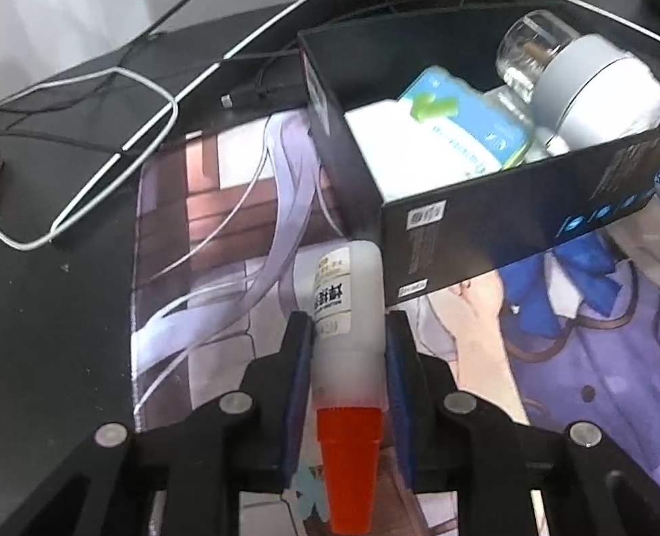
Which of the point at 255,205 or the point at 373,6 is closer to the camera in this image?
the point at 255,205

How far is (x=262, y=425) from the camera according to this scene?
8.1cm

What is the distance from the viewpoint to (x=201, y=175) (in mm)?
236

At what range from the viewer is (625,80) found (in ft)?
0.409

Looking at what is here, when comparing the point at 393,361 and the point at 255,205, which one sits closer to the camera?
the point at 393,361

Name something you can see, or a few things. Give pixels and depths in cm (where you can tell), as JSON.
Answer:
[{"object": "white glue bottle", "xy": [345, 308], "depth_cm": 11.6}, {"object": "glass jar", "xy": [531, 48]}, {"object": "orange cap", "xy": [349, 470], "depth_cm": 10.8}, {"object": "white cylinder", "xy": [598, 92], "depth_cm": 12.9}, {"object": "box", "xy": [487, 214], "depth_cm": 13.8}]

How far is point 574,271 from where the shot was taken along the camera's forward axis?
182mm

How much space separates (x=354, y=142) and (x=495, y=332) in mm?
104

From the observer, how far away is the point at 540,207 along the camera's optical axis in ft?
0.489

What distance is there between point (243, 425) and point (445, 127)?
17.4cm

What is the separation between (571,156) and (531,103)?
0.049 metres

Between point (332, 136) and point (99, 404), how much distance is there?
0.167m

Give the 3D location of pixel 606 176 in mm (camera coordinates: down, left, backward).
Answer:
(-36, -120, -147)

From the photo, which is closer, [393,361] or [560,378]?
[393,361]

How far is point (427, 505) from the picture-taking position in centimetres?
13.9

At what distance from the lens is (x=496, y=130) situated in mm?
182

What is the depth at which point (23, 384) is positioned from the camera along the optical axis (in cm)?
17.4

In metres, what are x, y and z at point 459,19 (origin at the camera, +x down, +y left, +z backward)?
(-0.134, -0.071, -0.189)
